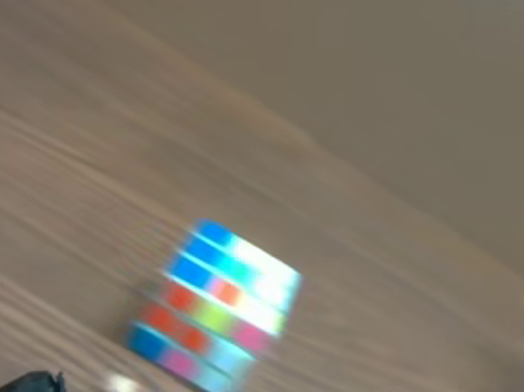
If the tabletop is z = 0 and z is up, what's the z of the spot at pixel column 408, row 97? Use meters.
about 0.096m

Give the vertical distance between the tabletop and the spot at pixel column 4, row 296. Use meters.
about 0.000m

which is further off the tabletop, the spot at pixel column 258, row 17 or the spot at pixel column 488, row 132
the spot at pixel column 488, row 132

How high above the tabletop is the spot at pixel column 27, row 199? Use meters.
about 0.000m

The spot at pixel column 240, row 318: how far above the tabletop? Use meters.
about 0.056m

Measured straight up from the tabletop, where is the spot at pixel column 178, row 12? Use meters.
about 0.036m

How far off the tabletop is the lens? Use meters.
about 0.244m

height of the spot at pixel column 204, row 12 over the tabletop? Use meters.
about 0.052m

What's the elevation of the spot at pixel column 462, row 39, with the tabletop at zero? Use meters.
about 0.171m

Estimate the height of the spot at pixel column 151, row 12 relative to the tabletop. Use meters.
about 0.021m

